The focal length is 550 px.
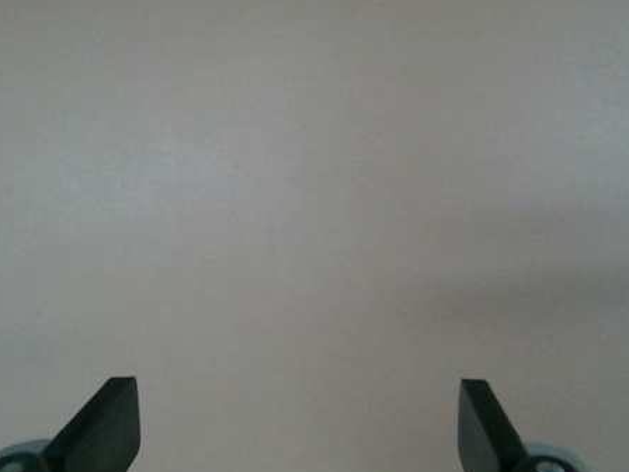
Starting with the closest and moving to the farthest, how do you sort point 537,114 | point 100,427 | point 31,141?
point 100,427
point 537,114
point 31,141

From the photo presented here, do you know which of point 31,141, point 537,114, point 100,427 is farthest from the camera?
point 31,141

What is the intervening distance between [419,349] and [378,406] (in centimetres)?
8.1

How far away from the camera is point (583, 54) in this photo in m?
0.579

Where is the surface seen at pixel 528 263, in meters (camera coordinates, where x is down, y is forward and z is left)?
(0.030, 0.603, -0.240)

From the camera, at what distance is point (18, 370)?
0.658 m

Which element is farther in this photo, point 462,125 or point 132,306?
point 132,306

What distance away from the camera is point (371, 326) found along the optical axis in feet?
2.041

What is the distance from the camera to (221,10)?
1.985ft

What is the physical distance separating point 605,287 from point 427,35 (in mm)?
345

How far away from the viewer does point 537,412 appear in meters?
0.616

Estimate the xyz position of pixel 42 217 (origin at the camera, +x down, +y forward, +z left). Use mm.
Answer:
(-23, 640, 315)

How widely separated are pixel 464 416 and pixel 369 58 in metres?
0.515

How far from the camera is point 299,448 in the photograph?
2.103ft

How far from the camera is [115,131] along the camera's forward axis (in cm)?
62.6

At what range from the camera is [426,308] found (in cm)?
61.6

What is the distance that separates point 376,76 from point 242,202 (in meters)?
0.208

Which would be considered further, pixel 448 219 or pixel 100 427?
pixel 448 219

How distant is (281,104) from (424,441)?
41.6 centimetres

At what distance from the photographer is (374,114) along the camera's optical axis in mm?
602

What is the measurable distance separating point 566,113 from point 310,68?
289 mm

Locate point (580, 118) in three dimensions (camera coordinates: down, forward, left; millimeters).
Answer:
(-130, 585, -295)
